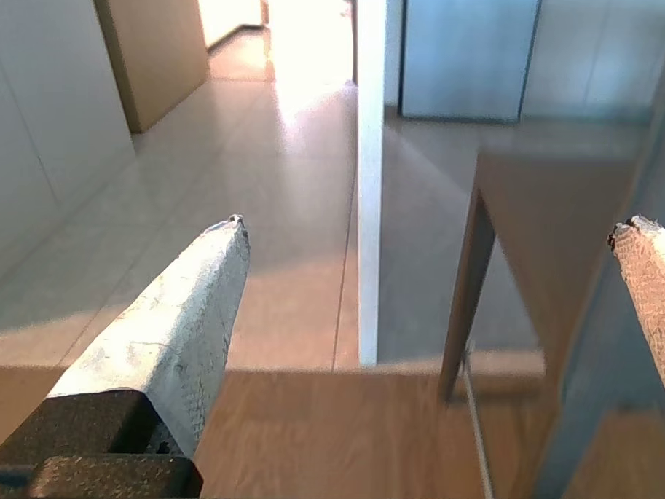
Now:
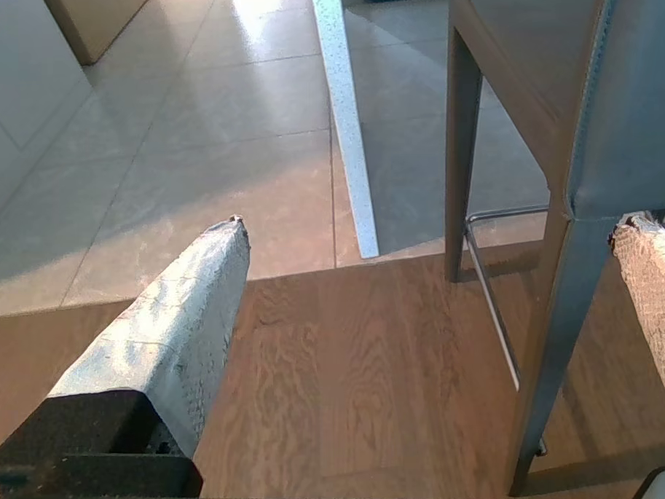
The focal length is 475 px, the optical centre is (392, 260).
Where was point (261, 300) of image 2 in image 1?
[255, 393]
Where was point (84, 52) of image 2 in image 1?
[136, 120]
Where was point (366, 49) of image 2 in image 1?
[392, 160]
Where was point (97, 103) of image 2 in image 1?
[137, 169]
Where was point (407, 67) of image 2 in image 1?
[427, 183]
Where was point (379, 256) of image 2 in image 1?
[376, 364]
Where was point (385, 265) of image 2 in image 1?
[380, 376]
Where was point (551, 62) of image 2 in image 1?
[557, 253]
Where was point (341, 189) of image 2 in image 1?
[349, 291]
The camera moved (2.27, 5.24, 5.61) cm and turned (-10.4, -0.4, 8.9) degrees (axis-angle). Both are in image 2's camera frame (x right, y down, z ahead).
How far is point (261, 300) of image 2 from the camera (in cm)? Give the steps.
Match in image 1: (255, 393)
Lens distortion: small
Corrected for the turn = (255, 393) rotated by (10.4, 0.4, -8.9) degrees = (278, 322)
Parallax in y = 322 - 300 = 22 px
Pixels from centre = 322 - 260 = 62 px
Depth = (focal length × move down - pixels from centre × move ahead) / parallax = (475 × 5.24 - 62 × 5.61) / 22 = (2489 - 347.82) / 22 = 2141.18 / 22 = 97.3 cm
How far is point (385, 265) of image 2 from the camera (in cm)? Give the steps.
Match in image 1: (380, 376)
Lens distortion: small
Corrected for the turn = (380, 376) rotated by (10.4, 0.4, -8.9) degrees = (395, 288)
Parallax in y = 288 - 265 = 23 px
Pixels from centre = 288 - 260 = 28 px
Depth = (focal length × move down - pixels from centre × move ahead) / parallax = (475 × 5.24 - 28 × 5.61) / 23 = (2489 - 157.08) / 23 = 2331.92 / 23 = 101.4 cm
